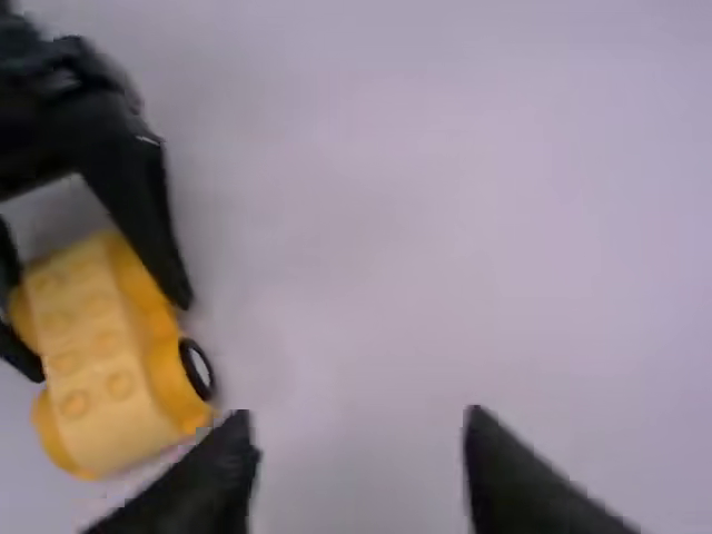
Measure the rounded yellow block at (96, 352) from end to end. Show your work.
Actual size ≈ 8.6 cm
Endpoints: (55, 255), (142, 459)
Size in the image = sqrt((142 - 55)^2 + (459 - 255)^2) = 222 px
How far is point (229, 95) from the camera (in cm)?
25.4
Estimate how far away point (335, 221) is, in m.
0.227
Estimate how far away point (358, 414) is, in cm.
19.2
